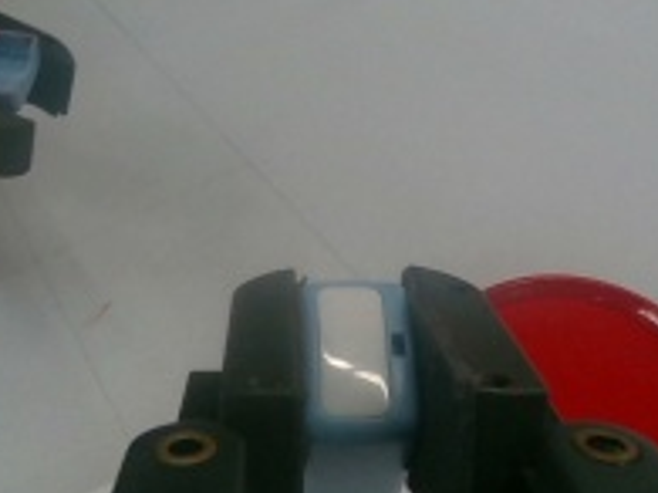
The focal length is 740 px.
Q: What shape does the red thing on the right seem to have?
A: It looks round, with a curved rim, though part of it is out of view.
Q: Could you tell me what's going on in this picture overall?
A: Dark gripper jaws reach in from the bottom, with a light blue piece with a shiny whitish panel between them. A red, round-edged object sits at the right, and another dark piece with some blue on it pokes in at the upper left. The background is a pale surface with a few faint lines.
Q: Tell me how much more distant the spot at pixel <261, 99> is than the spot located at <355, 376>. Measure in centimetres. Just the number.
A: 24.5
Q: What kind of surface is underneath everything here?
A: A plain, pale whitish-grey surface
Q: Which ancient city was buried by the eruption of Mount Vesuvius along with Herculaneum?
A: Pompeii
